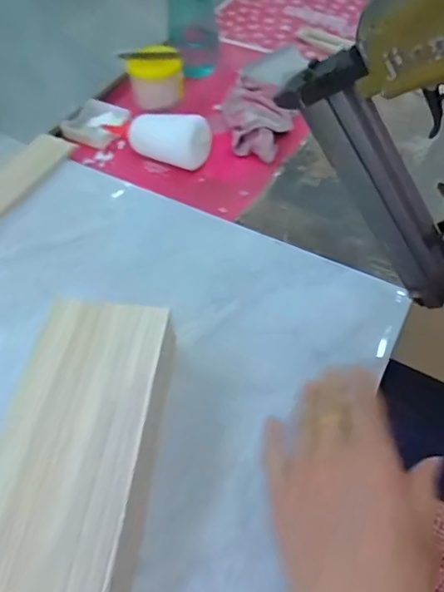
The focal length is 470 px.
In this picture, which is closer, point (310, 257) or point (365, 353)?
point (365, 353)

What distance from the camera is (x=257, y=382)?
0.415 meters

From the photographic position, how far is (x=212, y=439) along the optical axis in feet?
1.242

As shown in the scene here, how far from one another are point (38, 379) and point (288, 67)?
581mm

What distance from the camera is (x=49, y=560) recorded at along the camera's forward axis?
0.281 metres

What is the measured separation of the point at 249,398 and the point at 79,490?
15.7 centimetres

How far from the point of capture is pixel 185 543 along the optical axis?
0.336 m

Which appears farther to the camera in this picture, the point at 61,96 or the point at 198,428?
the point at 61,96

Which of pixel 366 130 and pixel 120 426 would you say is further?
pixel 120 426

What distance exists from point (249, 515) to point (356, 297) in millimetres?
232

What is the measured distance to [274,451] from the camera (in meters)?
0.309

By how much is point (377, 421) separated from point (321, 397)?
44mm

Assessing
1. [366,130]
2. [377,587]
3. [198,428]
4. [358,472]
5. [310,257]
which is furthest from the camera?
[310,257]

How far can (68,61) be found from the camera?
786 millimetres

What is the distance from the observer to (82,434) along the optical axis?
1.075 feet

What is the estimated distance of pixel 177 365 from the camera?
41.7cm

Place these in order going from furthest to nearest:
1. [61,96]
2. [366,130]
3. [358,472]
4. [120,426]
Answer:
[61,96] > [120,426] > [366,130] > [358,472]

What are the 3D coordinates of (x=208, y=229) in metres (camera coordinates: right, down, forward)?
(-0.015, -0.075, 0.526)

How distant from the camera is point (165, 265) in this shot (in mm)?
492

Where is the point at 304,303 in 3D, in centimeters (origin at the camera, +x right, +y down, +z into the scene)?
(8.2, 0.7, 46.9)

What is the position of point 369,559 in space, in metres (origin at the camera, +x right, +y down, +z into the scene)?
(0.075, 0.133, 0.238)

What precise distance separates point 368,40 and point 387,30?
0.033 feet

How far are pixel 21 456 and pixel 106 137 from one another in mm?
466
